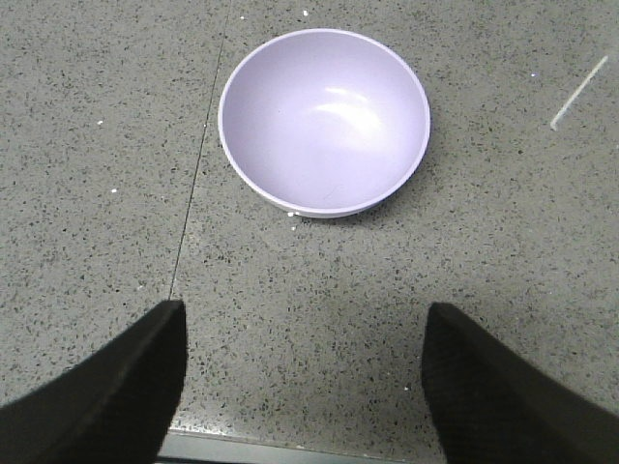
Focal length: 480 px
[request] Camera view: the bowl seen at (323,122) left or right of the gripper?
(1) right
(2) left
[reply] 1
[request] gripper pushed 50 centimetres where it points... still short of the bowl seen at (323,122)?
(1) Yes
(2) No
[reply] 2
